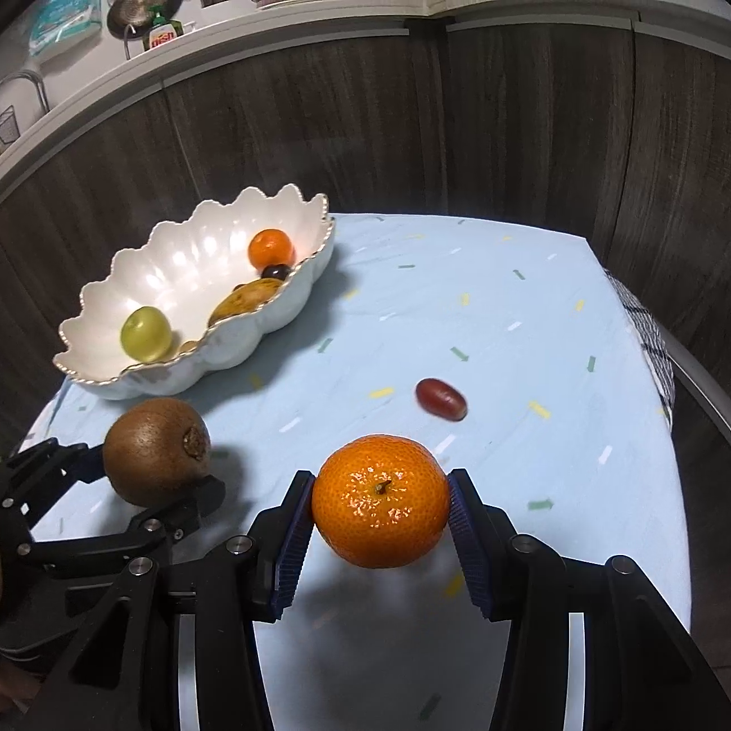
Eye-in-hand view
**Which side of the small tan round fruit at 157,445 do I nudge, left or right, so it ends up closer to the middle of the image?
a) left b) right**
a)

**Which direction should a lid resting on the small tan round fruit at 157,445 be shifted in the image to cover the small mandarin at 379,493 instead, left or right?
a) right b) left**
a)

